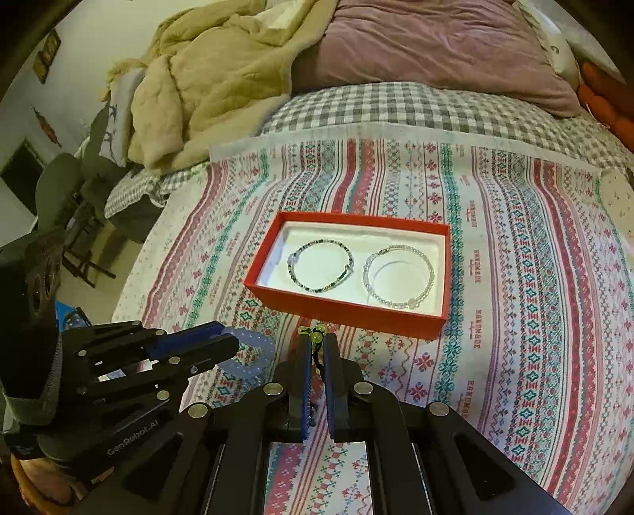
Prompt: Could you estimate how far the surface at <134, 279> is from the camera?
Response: ~441 mm.

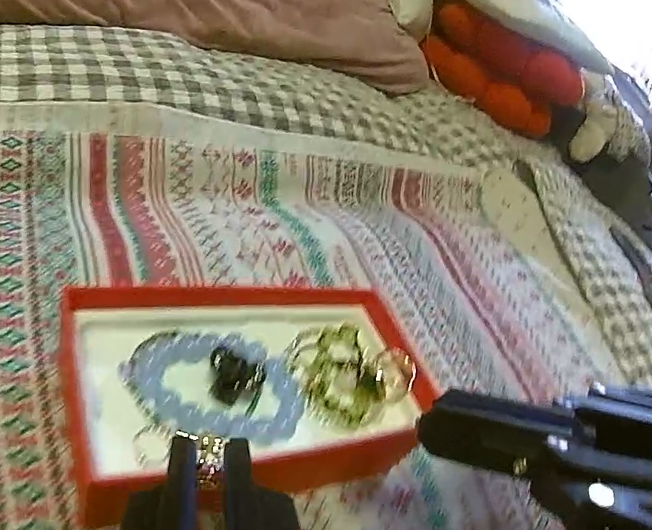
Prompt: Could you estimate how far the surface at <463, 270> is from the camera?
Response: ~464 mm.

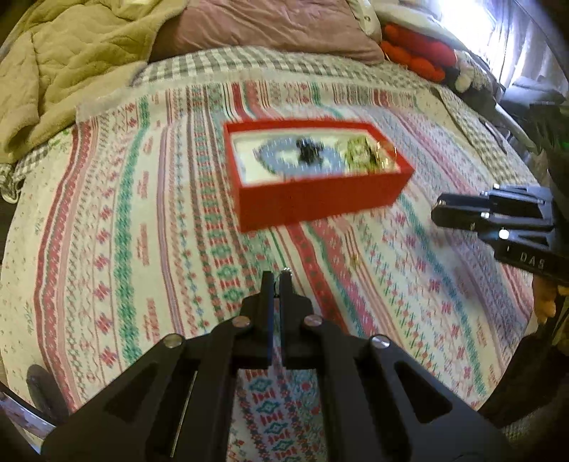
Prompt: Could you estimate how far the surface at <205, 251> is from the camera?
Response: ~169 mm.

